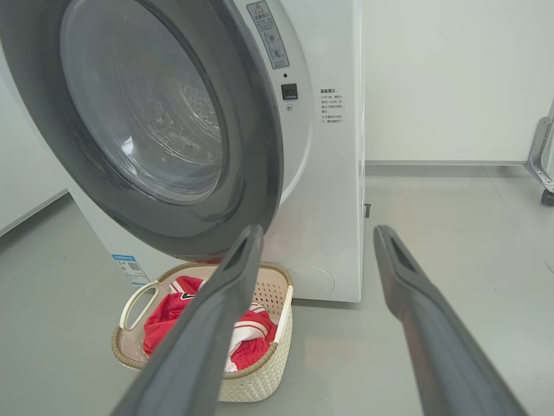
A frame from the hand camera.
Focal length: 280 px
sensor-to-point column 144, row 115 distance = 528 mm
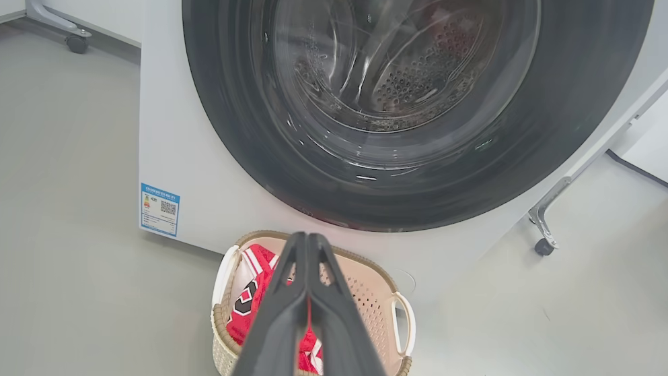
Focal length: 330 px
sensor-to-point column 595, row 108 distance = 383 mm
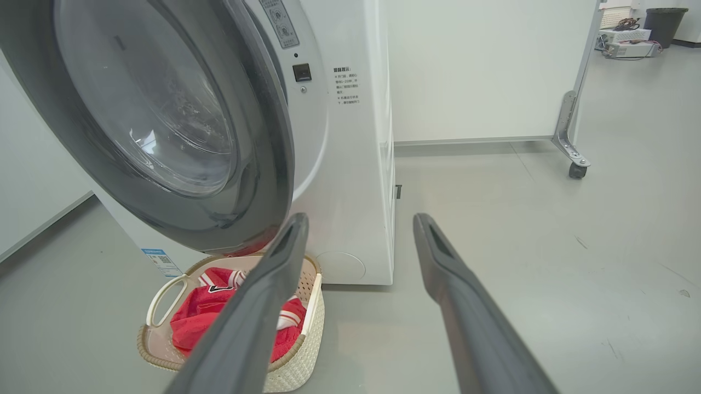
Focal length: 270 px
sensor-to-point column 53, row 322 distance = 656 mm
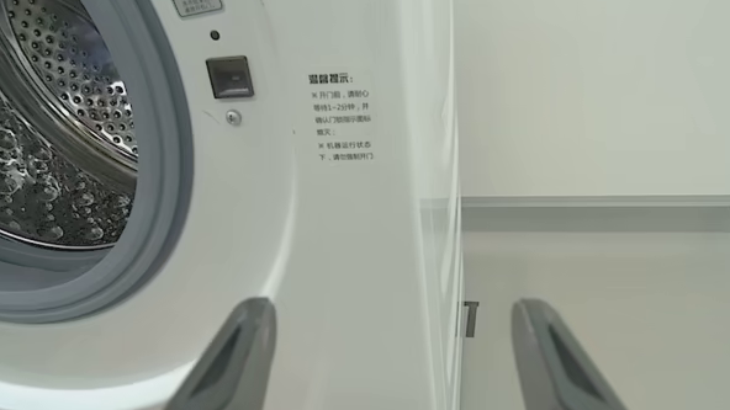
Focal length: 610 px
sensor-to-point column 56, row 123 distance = 765 mm
